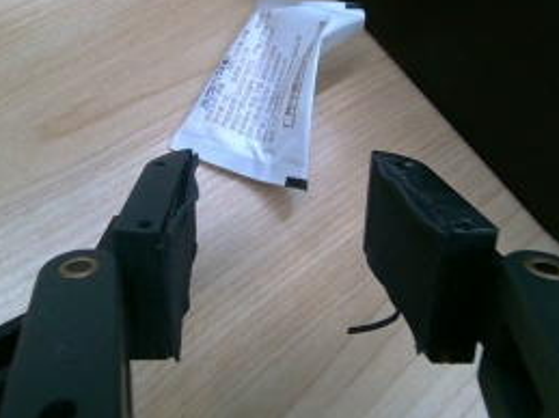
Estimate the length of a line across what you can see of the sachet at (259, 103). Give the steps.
Actual size ~ 6.2 cm
Edges: (235, 173), (295, 0)
Apparent size = sqrt((295 - 235)**2 + (173 - 0)**2) = 183 px
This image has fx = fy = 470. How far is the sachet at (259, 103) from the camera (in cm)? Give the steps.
Depth = focal length * actual size / apparent size = 470 * 6.2 / 183 = 15.9 cm
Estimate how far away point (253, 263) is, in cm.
13.9
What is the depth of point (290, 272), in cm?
13.9
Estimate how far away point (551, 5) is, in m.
0.116
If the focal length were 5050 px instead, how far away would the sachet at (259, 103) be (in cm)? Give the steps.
Depth = focal length * actual size / apparent size = 5050 * 6.2 / 183 = 171.1 cm
